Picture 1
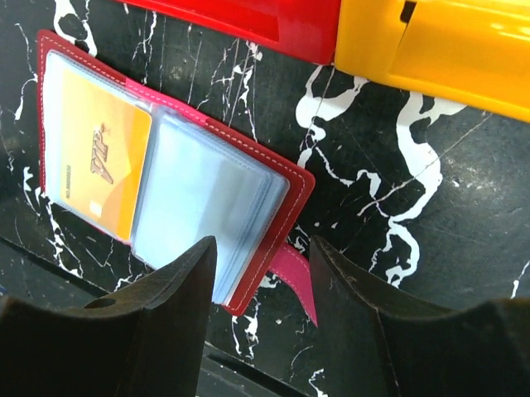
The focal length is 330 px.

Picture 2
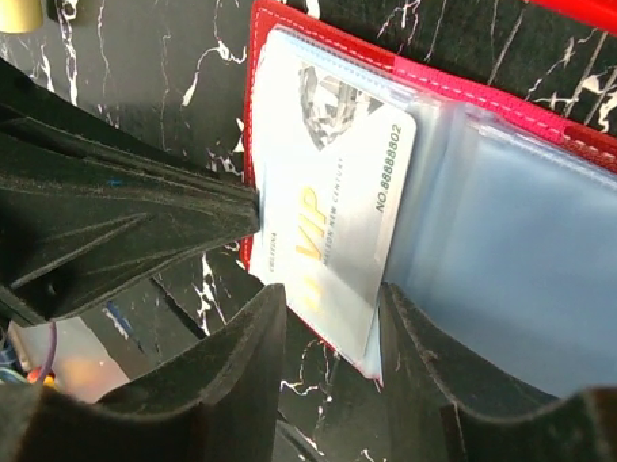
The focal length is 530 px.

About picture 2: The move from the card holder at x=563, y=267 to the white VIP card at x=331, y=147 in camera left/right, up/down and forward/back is 0.050 m left, 0.031 m up and 0.035 m forward.
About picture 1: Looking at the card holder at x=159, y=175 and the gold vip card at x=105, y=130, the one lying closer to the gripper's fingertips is the card holder.
